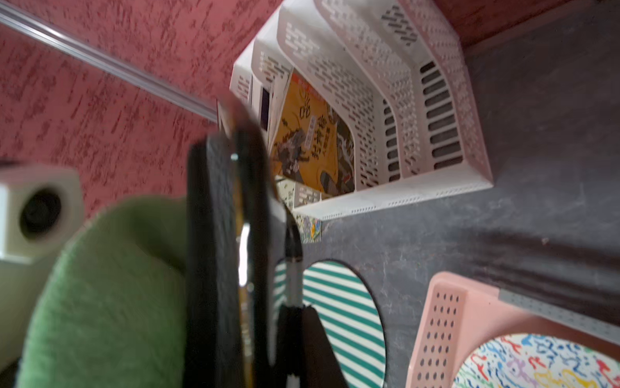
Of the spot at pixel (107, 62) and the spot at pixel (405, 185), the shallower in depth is the spot at pixel (405, 185).
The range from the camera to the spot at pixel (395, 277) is 46.4cm.
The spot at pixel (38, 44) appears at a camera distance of 53.3cm.
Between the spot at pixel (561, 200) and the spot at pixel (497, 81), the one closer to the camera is the spot at pixel (561, 200).
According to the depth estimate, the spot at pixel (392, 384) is 42.8cm from the camera.
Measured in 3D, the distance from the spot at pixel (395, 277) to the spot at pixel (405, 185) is 15.0cm.
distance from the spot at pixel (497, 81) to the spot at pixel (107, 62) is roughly 84.4cm
